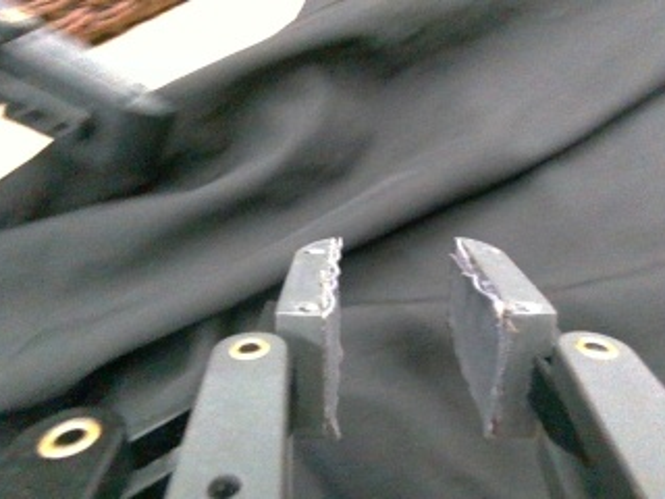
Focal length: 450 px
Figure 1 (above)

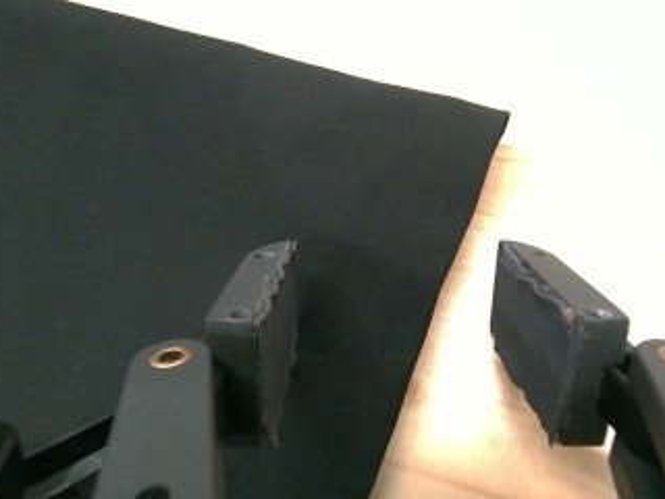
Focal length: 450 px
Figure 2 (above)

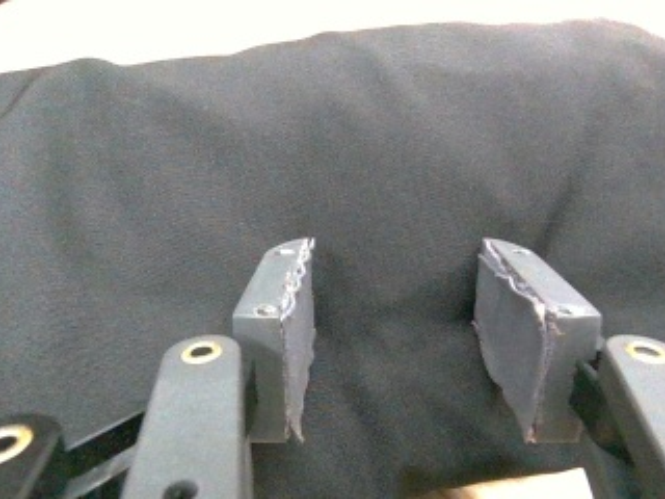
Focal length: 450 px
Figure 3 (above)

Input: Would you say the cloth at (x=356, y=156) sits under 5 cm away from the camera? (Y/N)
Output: N.
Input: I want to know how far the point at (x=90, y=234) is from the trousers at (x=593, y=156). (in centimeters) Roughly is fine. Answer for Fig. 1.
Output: About 23 cm apart.
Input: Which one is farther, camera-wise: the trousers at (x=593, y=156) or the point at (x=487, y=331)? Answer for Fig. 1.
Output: The farther one is the trousers at (x=593, y=156).
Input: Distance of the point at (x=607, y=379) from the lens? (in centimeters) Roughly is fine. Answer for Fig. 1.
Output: Somewhere near 6 cm.
